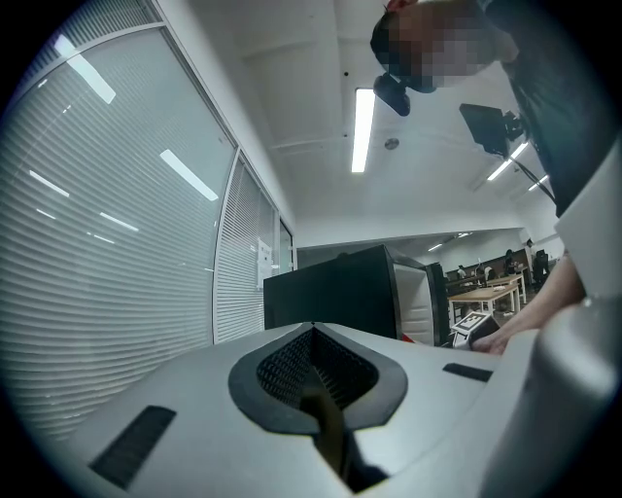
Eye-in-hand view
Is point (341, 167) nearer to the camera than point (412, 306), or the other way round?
point (412, 306)
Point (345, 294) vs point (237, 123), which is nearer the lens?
point (345, 294)
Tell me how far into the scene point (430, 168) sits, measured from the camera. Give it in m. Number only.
2.4
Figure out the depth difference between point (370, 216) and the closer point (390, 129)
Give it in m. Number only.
1.1
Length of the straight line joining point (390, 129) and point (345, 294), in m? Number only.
2.9
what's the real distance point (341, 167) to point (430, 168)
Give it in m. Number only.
2.0
